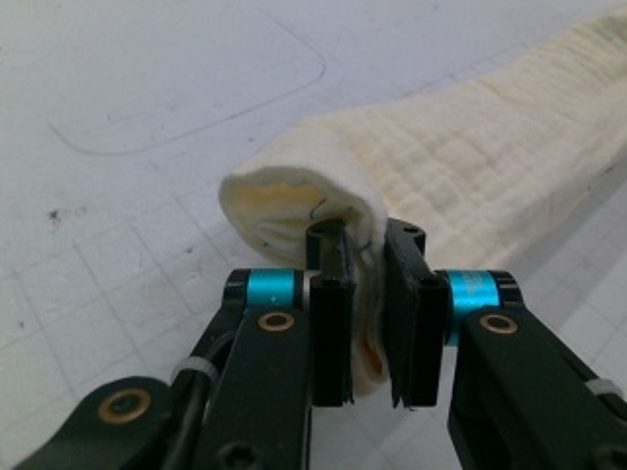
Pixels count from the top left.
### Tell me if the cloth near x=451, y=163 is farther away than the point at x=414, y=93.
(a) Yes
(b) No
(b)

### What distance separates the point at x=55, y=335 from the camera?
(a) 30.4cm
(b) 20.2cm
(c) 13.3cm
(c)

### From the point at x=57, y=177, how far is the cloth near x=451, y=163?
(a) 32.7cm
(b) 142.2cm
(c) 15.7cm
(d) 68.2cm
(c)

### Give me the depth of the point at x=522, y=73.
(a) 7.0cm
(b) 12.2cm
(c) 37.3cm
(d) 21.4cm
(d)

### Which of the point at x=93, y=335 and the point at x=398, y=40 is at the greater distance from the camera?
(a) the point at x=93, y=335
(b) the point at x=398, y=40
(b)

